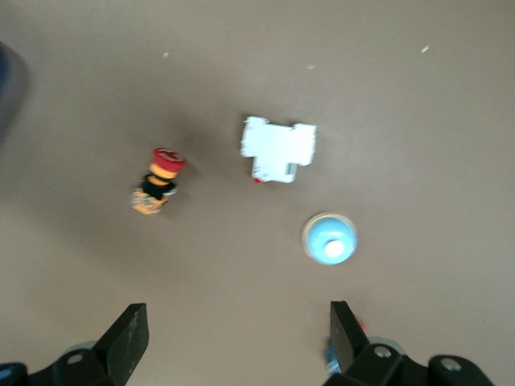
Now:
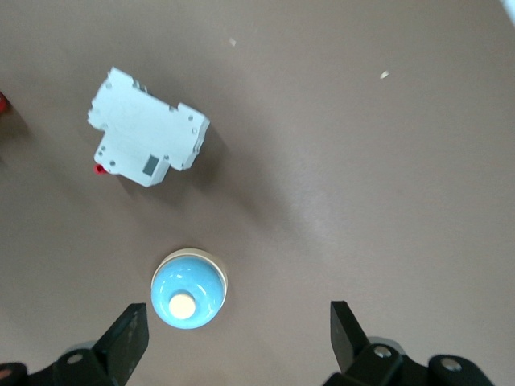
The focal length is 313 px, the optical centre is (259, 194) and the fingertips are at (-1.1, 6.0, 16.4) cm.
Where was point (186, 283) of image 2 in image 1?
[330, 235]
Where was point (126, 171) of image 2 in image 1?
[275, 177]
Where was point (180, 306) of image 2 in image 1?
[333, 249]
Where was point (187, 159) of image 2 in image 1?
[310, 157]
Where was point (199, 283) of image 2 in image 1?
[337, 233]
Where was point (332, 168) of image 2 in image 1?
[403, 129]
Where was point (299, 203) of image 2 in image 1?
[387, 160]
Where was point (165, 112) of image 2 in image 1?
[289, 132]
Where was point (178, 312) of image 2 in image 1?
[332, 253]
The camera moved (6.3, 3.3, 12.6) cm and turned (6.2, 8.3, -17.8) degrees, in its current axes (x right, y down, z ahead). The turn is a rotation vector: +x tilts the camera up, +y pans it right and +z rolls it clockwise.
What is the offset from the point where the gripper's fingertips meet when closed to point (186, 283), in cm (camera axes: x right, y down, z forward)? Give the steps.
Match in image 1: (330, 235)
Lens distortion: small
With the camera's turn undone = (330, 235) rotated by (-6.2, -8.3, 17.8) degrees = (264, 282)
Disparity in x = 264 - 186 = 78 px
Pixels from centre = 264 - 259 = 5 px
Depth = (focal length * move right - pixels from centre * move ahead) / disparity = (313 * 6.3 - 5 * 12.6) / 78 = (1971.9 - 63) / 78 = 1908.9 / 78 = 24.5 cm
Right of the camera = (x - centre x) * depth / focal length = (186 - 259) * 24.5 / 313 = -5.7 cm
Down from the camera = (y - centre y) * depth / focal length = (283 - 194) * 24.5 / 313 = 7.0 cm
From the fingertips = (right, down, depth) - fingertips = (-5.7, 7.0, 24.5) - (-1.1, 6.0, 16.4) = (-4.6, 1.0, 8.1) cm
Is that point where the fingertips would close? no
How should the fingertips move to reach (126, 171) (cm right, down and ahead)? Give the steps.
Match in image 1: (275, 177)
Lens distortion: small
With the camera's turn undone = (275, 177) rotated by (-6.2, -8.3, 17.8) degrees = (229, 209)
Disparity in x = 229 - 126 = 103 px
Pixels from centre = 229 - 259 = -30 px
Depth = (focal length * move right - pixels from centre * move ahead) / disparity = (313 * 6.3 - (-30) * 12.6) / 103 = (1971.9 - (-378)) / 103 = 2349.9 / 103 = 22.8 cm
Right of the camera = (x - centre x) * depth / focal length = (126 - 259) * 22.8 / 313 = -9.7 cm
Down from the camera = (y - centre y) * depth / focal length = (171 - 194) * 22.8 / 313 = -1.7 cm
From the fingertips = (right, down, depth) - fingertips = (-9.7, -1.7, 22.8) - (-1.1, 6.0, 16.4) = (-8.6, -7.7, 6.4) cm
Is that point where the fingertips would close? no
